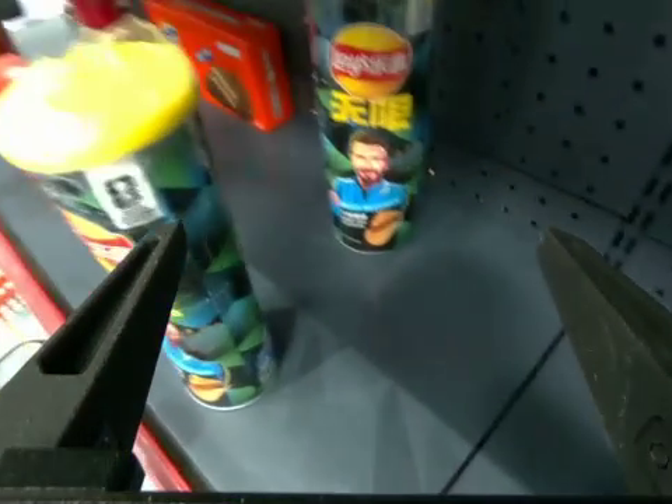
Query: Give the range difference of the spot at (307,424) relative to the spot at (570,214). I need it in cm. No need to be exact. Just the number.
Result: -5
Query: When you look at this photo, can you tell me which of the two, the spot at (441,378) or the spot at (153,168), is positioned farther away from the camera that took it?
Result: spot at (441,378)
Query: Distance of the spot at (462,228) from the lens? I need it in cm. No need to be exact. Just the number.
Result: 40
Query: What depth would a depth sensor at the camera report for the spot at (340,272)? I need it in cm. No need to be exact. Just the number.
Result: 37
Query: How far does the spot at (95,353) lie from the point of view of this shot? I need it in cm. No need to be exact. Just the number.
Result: 8
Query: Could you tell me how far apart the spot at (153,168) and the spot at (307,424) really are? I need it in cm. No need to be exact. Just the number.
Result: 20
